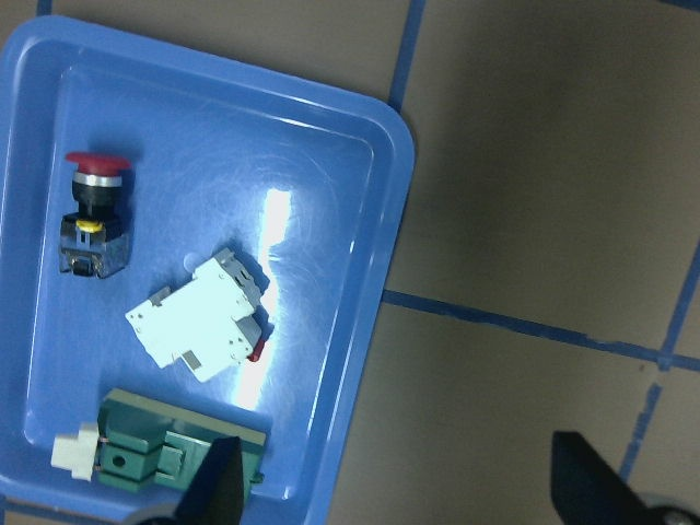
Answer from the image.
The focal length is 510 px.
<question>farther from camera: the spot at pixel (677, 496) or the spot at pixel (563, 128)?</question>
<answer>The spot at pixel (677, 496).</answer>
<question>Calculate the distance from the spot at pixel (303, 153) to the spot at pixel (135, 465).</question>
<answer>About 24.1 centimeters.</answer>
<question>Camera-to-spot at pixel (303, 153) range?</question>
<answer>About 34.9 centimeters.</answer>
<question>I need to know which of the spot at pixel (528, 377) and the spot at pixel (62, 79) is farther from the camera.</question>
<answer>The spot at pixel (528, 377).</answer>
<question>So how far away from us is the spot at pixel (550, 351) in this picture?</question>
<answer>About 38.2 centimeters.</answer>
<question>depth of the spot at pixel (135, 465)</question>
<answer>About 34.4 centimeters.</answer>
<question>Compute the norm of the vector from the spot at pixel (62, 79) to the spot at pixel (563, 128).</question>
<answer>About 33.9 centimeters.</answer>
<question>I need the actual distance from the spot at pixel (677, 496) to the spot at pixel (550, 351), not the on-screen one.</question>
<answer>About 16.9 centimeters.</answer>
